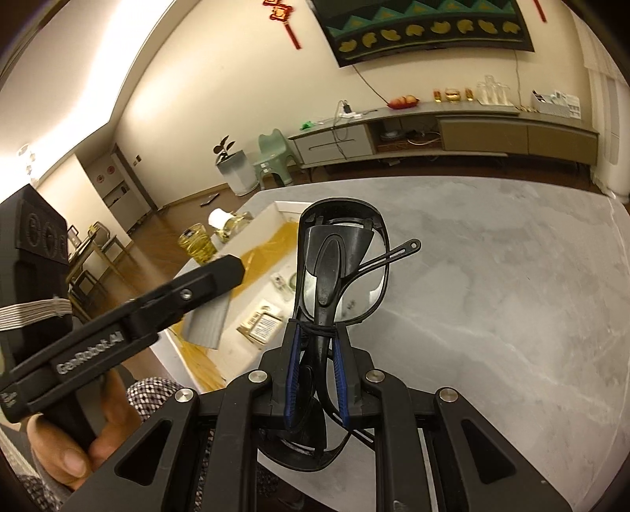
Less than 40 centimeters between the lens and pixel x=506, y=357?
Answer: Yep
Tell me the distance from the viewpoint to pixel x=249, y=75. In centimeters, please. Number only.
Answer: 167.6
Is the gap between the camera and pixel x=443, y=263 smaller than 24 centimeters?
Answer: Nope
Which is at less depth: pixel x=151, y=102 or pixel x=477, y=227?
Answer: pixel x=477, y=227
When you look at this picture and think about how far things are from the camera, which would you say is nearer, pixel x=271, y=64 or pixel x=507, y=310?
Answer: pixel x=507, y=310
